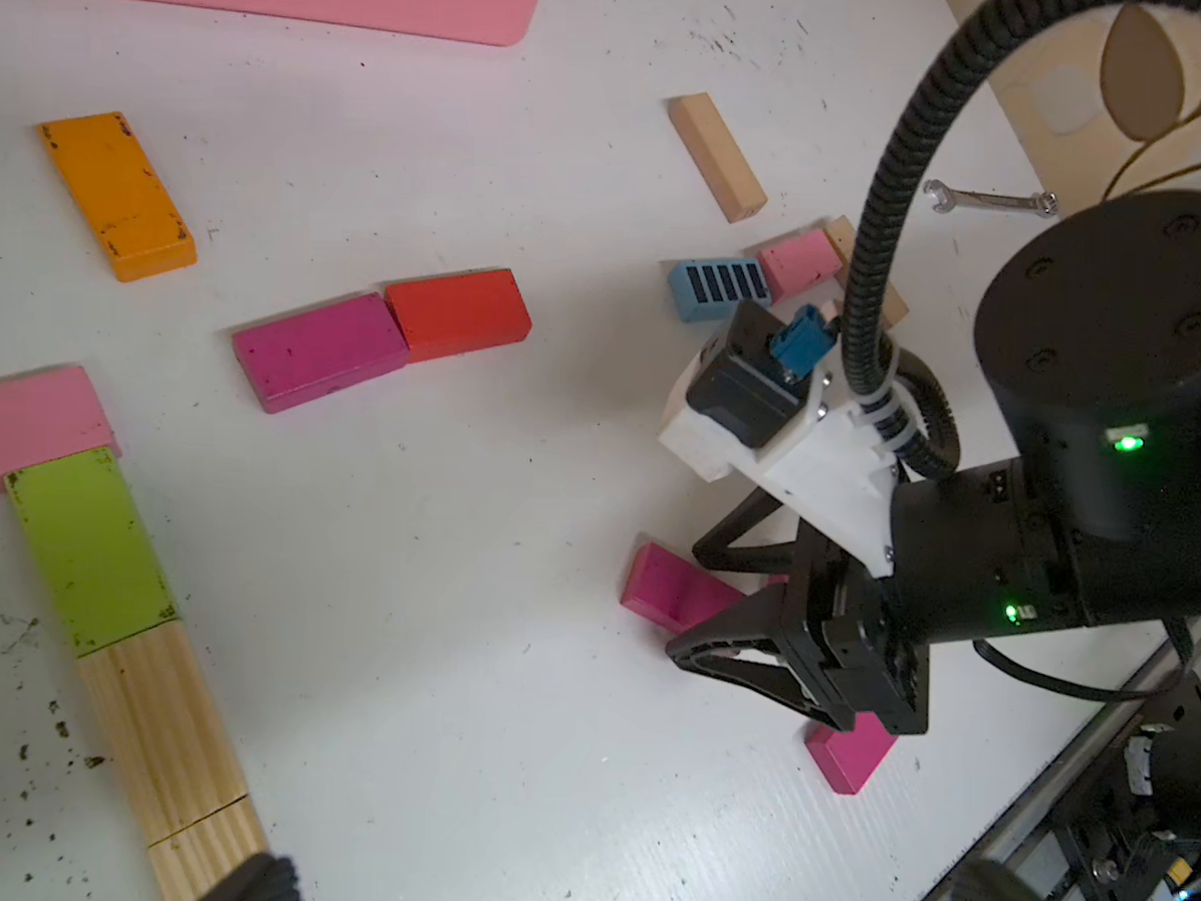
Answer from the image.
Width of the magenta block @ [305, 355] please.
Roughly 3.2 centimetres.
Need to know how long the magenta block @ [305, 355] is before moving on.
6.0 centimetres.
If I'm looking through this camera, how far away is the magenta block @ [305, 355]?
Its depth is about 26.5 centimetres.
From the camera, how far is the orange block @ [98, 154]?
Its depth is about 25.1 centimetres.
